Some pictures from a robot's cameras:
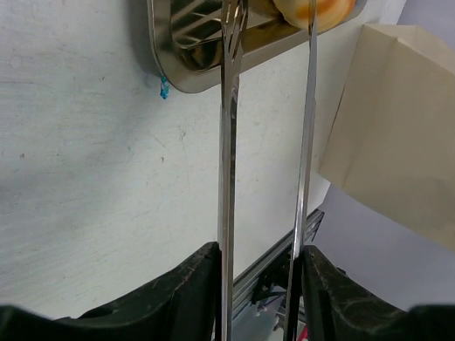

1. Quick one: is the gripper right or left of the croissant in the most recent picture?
left
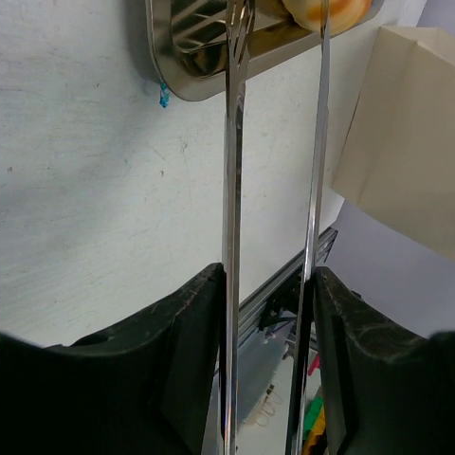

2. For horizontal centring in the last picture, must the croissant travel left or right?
left
